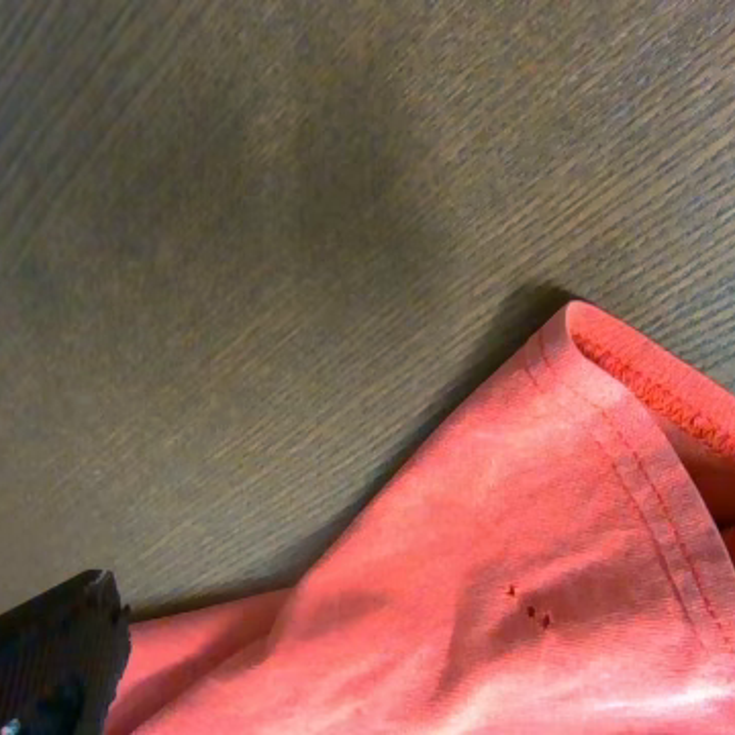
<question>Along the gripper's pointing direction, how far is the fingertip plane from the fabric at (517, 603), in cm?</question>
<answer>about 7.3 cm</answer>
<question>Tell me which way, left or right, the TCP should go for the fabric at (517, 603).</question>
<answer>right</answer>
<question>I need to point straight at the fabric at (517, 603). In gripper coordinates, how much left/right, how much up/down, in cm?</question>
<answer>right by 2.4 cm; down by 7.1 cm</answer>
